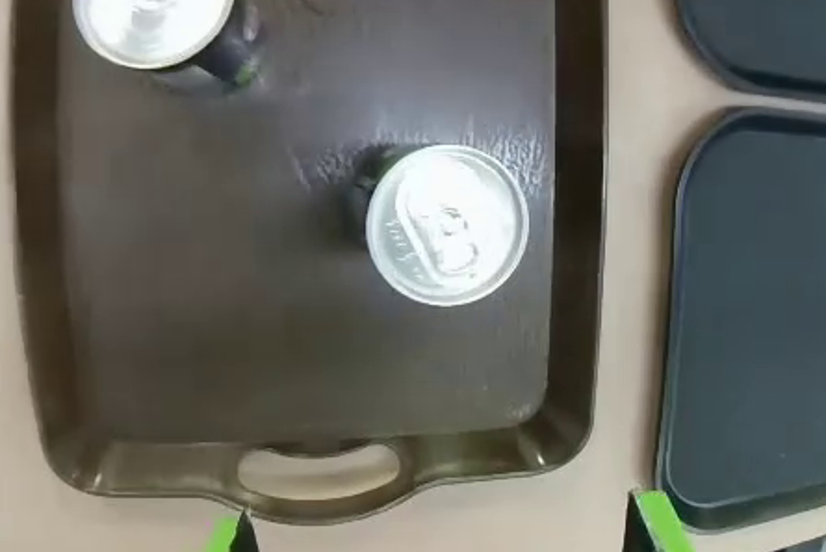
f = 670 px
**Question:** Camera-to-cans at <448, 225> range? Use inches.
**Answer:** 8.4 inches from the camera.

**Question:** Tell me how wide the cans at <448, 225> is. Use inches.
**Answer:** Best guess: 2.1 inches.

